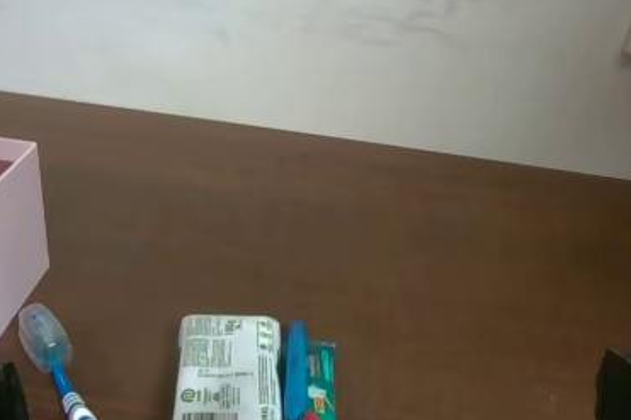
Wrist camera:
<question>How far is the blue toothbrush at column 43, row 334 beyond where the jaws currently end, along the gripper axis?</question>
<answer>160 millimetres</answer>
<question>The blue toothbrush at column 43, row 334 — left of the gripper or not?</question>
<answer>yep</answer>
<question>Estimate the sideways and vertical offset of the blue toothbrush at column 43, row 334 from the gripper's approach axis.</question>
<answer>131 millimetres to the left; 119 millimetres down</answer>
